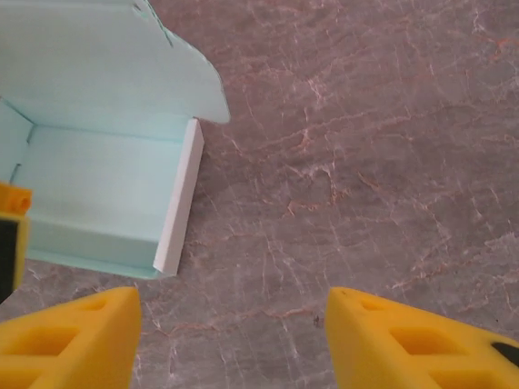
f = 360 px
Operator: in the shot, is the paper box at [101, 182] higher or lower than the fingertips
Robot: Higher
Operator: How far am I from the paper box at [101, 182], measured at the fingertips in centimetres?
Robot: Approx. 20.8 cm
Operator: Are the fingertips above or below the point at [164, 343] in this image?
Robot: Above
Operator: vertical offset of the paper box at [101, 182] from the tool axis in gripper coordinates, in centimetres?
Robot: Down 5.6 cm
